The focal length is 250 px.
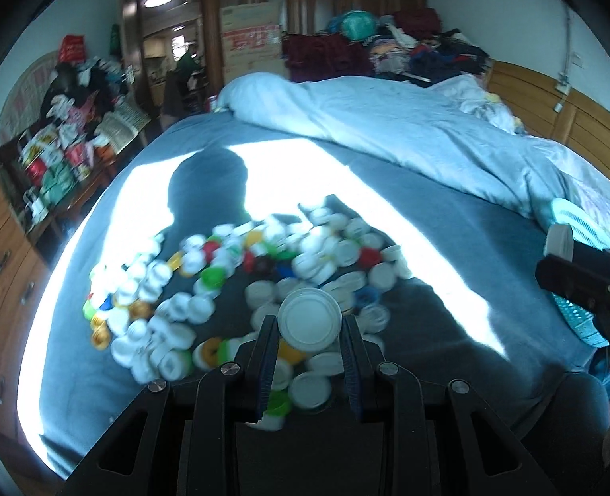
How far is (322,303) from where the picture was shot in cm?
12.2

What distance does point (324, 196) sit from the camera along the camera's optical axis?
45.4 cm

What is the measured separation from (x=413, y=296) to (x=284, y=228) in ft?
0.653

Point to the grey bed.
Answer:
(445, 215)

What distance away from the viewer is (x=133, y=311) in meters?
0.236

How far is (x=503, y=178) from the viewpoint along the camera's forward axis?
439 millimetres

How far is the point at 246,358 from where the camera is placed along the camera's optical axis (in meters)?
0.089

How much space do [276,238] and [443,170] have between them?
458 millimetres

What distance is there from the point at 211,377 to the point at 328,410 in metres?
0.162

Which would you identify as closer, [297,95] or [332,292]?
[332,292]

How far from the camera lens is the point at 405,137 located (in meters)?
0.593

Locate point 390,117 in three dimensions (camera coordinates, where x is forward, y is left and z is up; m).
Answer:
(0.725, -0.292, 0.456)

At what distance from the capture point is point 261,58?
122.1 cm

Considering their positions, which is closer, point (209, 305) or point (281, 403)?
point (281, 403)

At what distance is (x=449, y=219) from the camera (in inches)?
16.38

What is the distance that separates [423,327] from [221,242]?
0.935 ft

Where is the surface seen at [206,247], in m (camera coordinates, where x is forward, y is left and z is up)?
(0.318, 0.135, 0.001)
